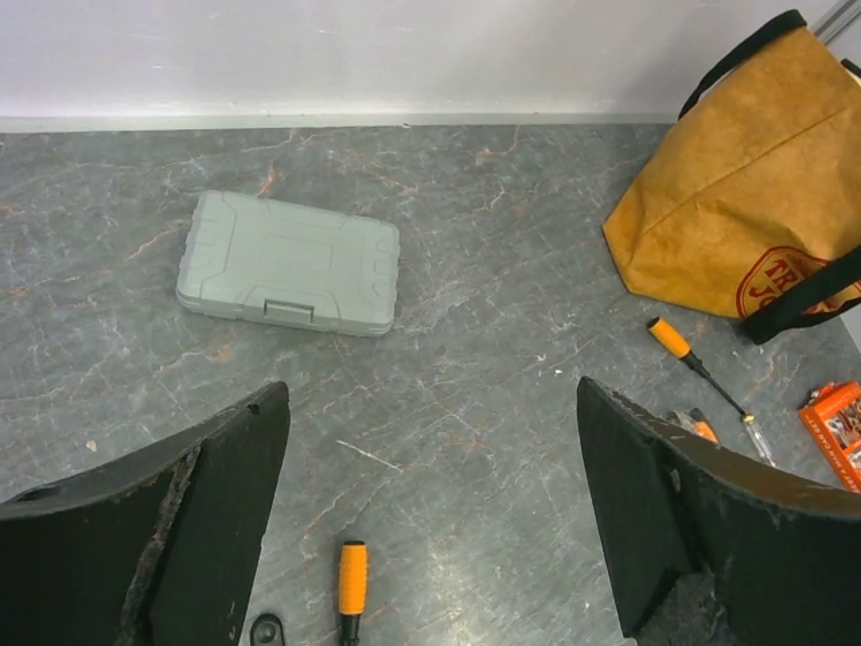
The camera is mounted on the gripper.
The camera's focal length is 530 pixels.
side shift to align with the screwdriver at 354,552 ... left by 6.8 cm
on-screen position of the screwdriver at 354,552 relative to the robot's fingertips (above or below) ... below
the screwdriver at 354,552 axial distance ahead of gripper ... 5.8 cm
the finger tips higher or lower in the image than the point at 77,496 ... higher
